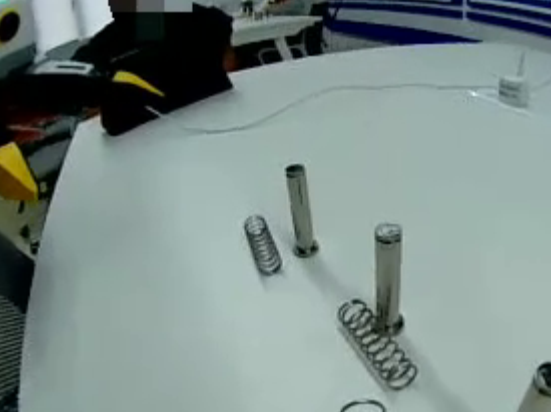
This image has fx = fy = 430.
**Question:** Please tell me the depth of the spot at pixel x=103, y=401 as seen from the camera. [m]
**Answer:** The camera is 0.191 meters from the spot at pixel x=103, y=401.

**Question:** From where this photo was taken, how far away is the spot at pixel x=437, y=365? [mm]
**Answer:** 174 millimeters or so.

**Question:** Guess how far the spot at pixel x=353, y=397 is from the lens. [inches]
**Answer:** About 6.6 inches from the camera.

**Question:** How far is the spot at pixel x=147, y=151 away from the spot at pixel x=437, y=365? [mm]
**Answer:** About 443 millimeters, straight-line.

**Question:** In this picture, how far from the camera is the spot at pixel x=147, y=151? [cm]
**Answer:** 51.7 centimeters, roughly.

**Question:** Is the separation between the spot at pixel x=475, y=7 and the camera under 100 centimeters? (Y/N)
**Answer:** N.

